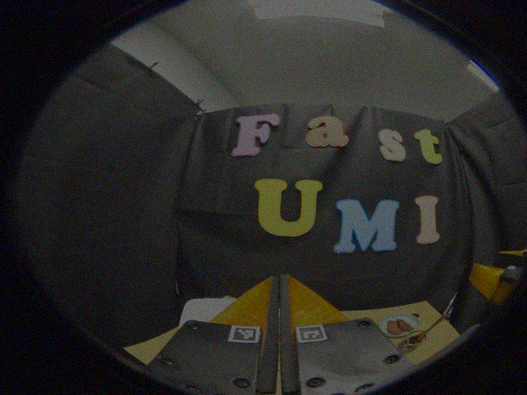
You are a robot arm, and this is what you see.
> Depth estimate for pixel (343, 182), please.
approx. 856 mm
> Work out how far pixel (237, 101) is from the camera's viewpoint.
approx. 2758 mm
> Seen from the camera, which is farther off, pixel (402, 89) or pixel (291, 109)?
pixel (402, 89)
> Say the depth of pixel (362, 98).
approx. 1992 mm
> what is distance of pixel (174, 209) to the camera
approx. 1041 mm
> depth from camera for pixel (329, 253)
approx. 810 mm
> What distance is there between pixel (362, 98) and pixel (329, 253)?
approx. 2679 mm
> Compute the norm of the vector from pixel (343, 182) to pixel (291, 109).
approx. 693 mm
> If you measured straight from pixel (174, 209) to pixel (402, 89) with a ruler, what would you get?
approx. 3200 mm
